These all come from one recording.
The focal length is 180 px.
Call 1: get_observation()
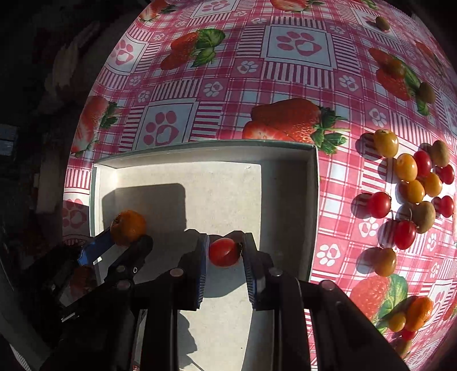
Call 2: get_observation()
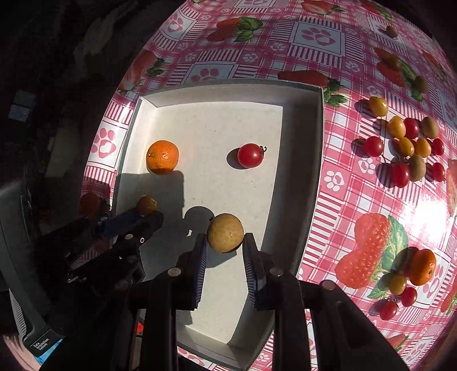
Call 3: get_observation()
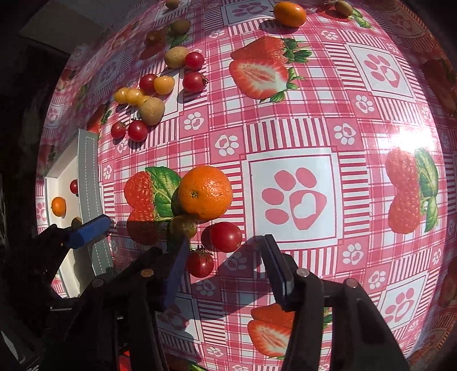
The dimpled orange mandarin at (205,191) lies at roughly 4.3 in from the camera.
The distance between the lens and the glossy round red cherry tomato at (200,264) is 5.0 in.
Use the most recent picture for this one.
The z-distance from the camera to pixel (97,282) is 2.5 in.
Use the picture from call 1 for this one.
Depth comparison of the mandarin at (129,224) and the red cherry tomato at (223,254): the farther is the mandarin.
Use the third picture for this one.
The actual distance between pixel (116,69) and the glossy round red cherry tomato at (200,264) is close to 12.5 in.
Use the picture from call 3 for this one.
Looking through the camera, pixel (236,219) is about 5.4 in away.
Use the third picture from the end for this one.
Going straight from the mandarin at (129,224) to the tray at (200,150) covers 3.6 in.
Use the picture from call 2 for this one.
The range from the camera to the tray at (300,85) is 4.7 in.
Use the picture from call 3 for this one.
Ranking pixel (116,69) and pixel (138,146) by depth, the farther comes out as pixel (116,69).
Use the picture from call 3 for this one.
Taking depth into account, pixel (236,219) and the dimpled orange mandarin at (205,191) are 1.5 in apart.
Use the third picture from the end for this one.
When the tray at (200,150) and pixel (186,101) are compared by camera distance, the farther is pixel (186,101).
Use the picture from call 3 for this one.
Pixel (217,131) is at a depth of 5.6 in.
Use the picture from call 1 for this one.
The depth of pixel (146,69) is 7.1 in.
